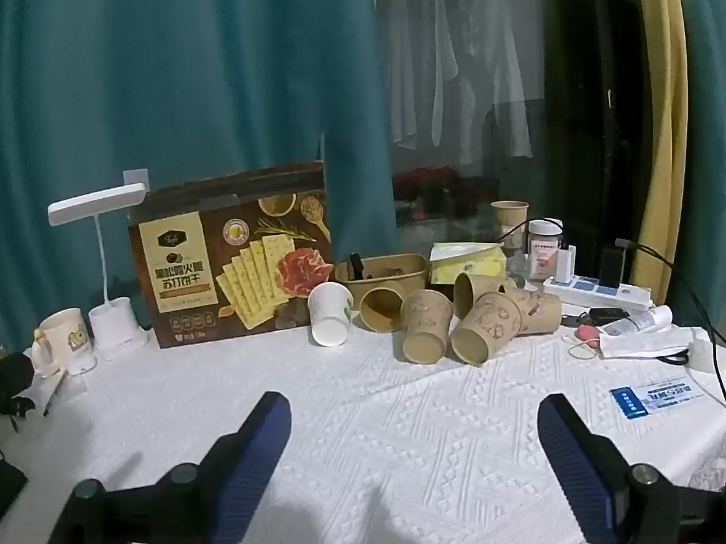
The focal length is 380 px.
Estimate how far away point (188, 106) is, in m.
0.52
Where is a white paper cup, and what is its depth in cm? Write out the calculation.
Location: (329, 302)
Edge pixels: (330, 281), (330, 346)
Span in pixels = 346 - 281 = 65 px
Actual span: about 10.2 cm
Depth = focal length * actual span / span in pixels = 380 * 10.2 / 65 = 59.6 cm
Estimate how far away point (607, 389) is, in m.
0.40
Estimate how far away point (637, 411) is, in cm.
35.2
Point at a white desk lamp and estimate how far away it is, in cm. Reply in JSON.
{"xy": [118, 333], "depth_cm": 53.1}
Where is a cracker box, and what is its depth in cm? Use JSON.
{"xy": [230, 256], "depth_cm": 53.7}
